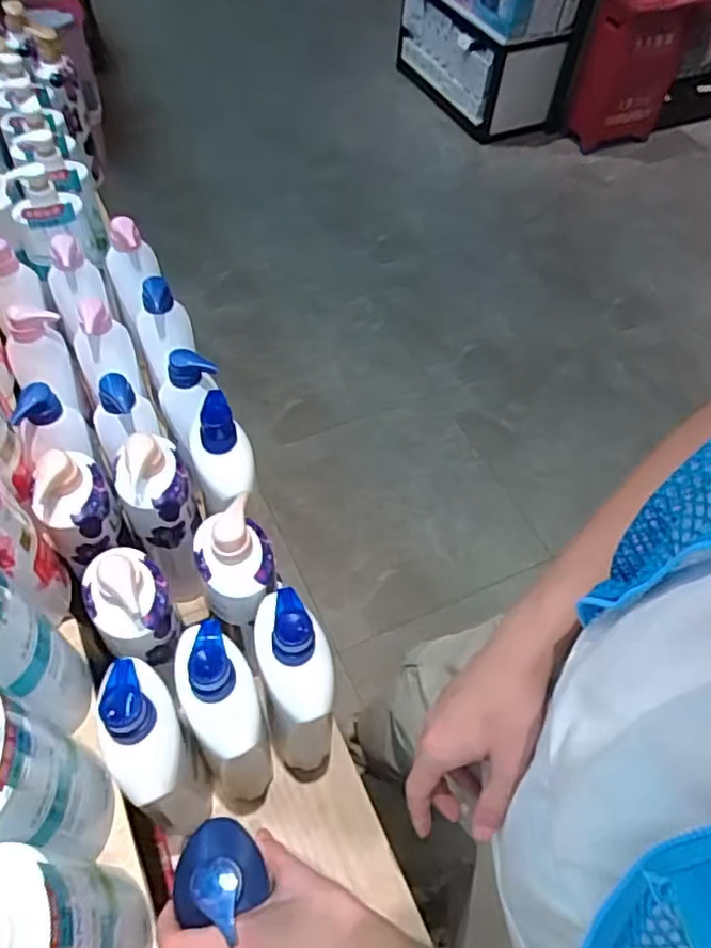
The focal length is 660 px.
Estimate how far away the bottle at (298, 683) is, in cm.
62.2
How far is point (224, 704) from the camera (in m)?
0.573
